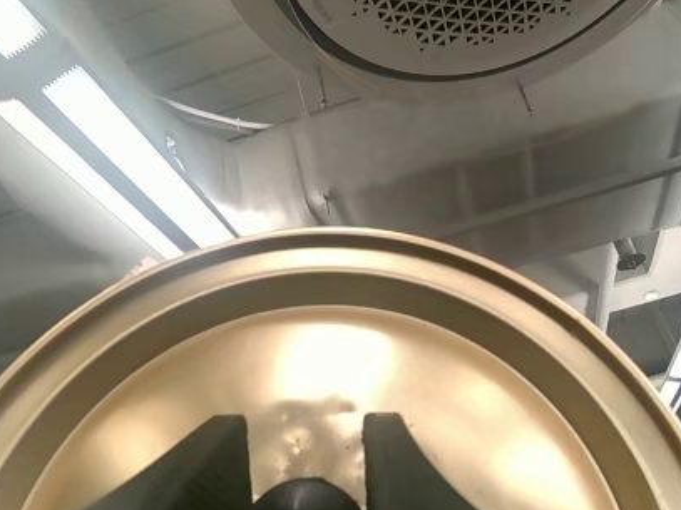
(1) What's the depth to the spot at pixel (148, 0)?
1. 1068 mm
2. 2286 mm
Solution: 2
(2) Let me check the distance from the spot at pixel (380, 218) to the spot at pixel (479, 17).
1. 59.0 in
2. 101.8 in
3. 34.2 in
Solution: 3
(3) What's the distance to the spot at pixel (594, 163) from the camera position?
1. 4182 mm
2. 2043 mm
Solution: 2
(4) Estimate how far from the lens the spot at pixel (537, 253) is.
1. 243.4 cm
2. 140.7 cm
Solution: 1
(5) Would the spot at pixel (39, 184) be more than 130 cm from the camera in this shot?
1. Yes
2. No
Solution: 1
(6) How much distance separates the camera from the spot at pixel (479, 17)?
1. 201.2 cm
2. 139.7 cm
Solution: 2
